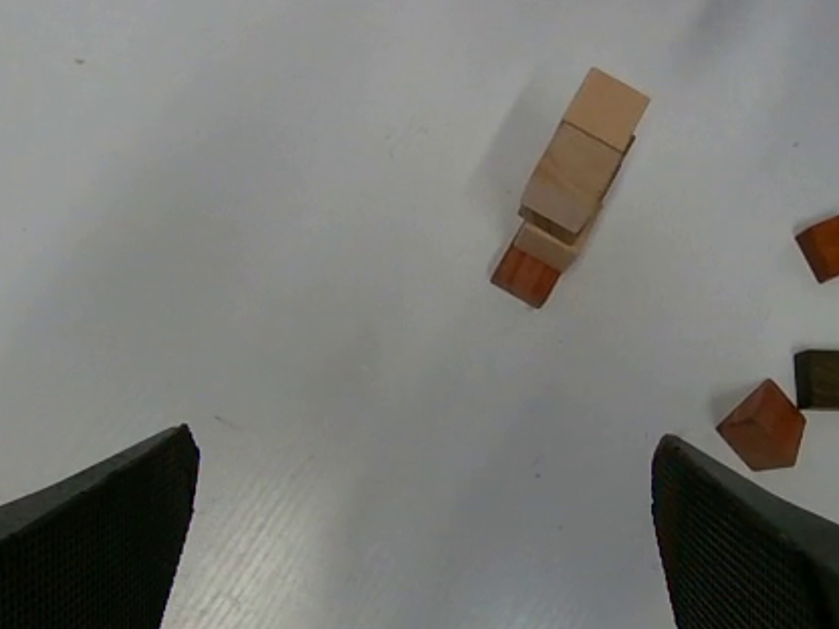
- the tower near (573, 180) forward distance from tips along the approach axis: 7.3 inches
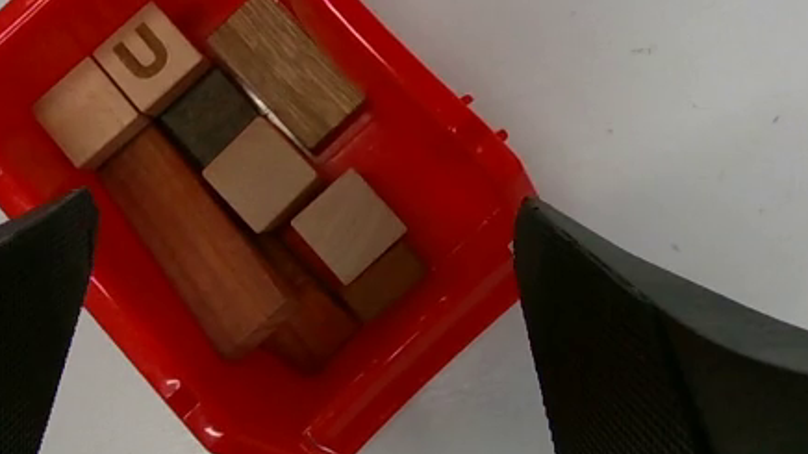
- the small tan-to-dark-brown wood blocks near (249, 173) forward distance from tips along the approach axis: 2.6 inches
